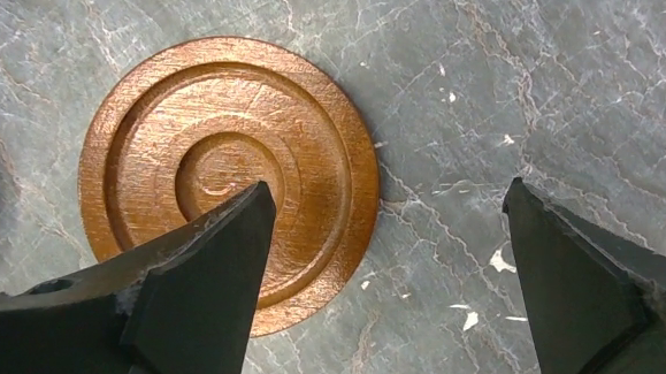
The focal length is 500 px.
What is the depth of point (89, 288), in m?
0.072
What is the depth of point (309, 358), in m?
0.191
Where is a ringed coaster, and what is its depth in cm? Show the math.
Position in the image: (226, 117)
Edge pixels: (99, 108), (369, 242)
Span in pixels = √((369 − 99)² + (242 − 108)²) = 301 px
True span ≈ 10.9 cm
Distance from the camera = focal length × true span / span in pixels = 500 × 10.9 / 301 = 18.1 cm
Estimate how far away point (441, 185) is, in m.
0.187
